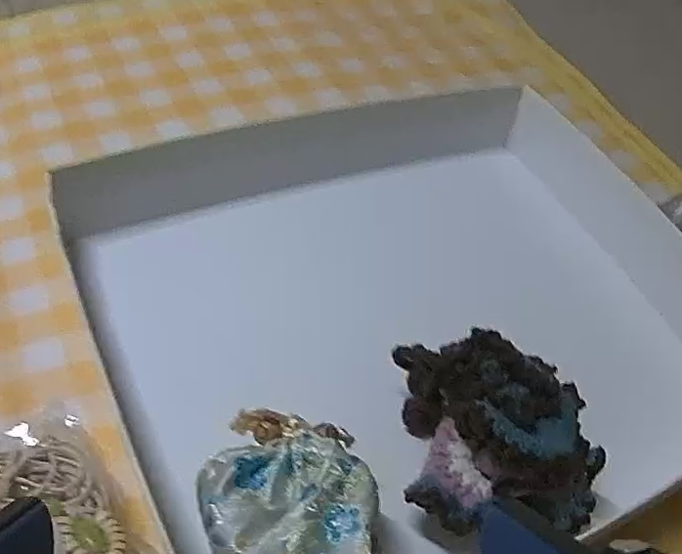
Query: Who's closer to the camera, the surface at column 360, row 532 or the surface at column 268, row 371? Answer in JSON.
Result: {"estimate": "surface at column 360, row 532"}
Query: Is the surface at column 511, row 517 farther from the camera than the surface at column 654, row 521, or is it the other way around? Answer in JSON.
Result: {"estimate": "surface at column 654, row 521"}
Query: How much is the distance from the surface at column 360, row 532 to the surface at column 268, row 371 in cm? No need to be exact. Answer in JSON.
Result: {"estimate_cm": 12}
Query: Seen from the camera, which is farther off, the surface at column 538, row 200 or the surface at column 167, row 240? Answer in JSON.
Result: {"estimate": "surface at column 538, row 200"}
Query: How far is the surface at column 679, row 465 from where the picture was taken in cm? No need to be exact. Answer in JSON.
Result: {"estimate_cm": 34}
